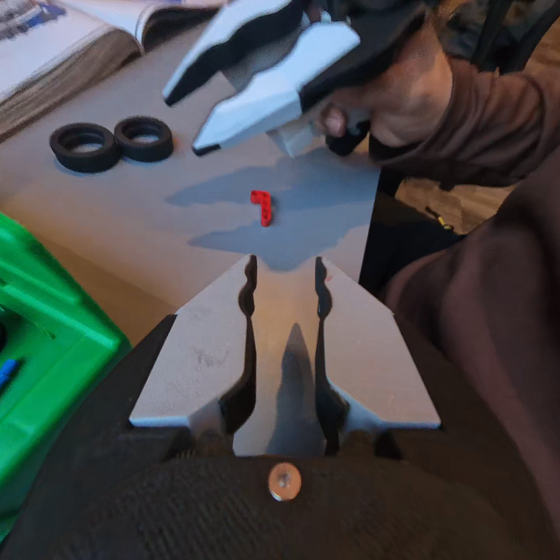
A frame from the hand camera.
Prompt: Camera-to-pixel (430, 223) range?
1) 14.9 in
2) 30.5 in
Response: 1) 14.9 in

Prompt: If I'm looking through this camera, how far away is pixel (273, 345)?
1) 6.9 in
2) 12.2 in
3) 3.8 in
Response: 1) 6.9 in

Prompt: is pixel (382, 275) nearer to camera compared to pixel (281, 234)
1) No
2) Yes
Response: 1) No

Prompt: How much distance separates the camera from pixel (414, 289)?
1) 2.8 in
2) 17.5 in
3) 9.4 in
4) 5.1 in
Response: 3) 9.4 in

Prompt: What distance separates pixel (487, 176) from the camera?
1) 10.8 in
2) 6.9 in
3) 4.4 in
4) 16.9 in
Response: 1) 10.8 in

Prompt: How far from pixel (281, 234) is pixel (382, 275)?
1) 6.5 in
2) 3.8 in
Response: 1) 6.5 in

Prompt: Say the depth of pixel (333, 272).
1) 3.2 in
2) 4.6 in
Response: 2) 4.6 in

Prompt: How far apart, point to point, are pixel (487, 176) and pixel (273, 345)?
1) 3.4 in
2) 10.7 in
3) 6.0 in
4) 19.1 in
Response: 2) 10.7 in

